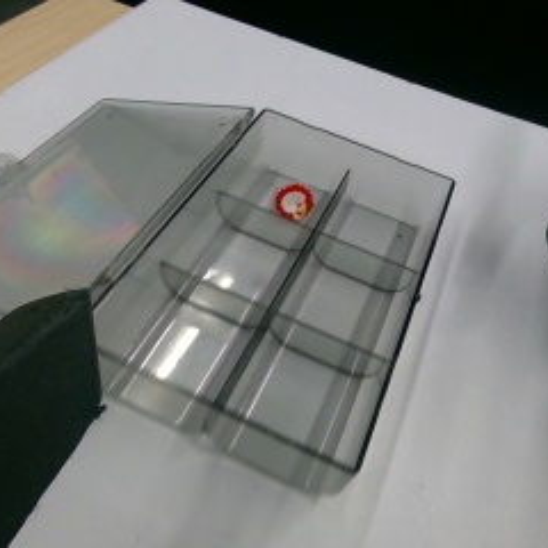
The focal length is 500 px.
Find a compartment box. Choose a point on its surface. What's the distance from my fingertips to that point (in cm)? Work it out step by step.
Where the fingertips would meet: pixel (336, 307), depth ≈ 11.4 cm
Compartment box: pixel (279, 336), depth ≈ 24.9 cm
Ahead = object depth - fingertip depth = 24.9 - 11.4 = 13.5 cm
Right of the fingertips ≈ -1.7 cm
Down from the fingertips ≈ 2.4 cm
Total distance = sqrt(ahead^2 + right^2 + down^2) = sqrt(13.5^2 + (-1.7)^2 + 2.4^2) = 13.8 cm
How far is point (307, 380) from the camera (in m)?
0.24
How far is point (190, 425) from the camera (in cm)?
21.6
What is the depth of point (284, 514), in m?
0.21
